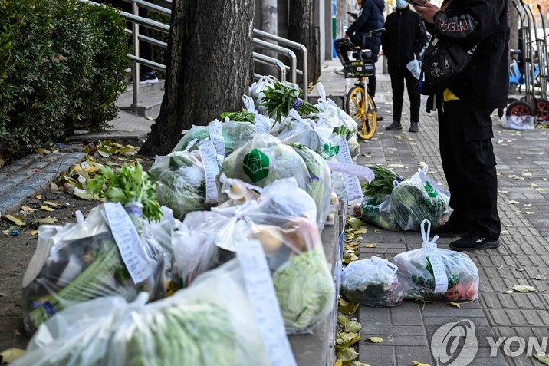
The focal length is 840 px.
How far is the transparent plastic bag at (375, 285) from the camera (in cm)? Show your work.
Edges: (340, 283), (401, 283)
Real span ≈ 34.2 cm
Span in the image = 401 − 340 = 61 px
Distance = focal length × real span / span in the image = 840 × 34.2 / 61 = 471.0 cm
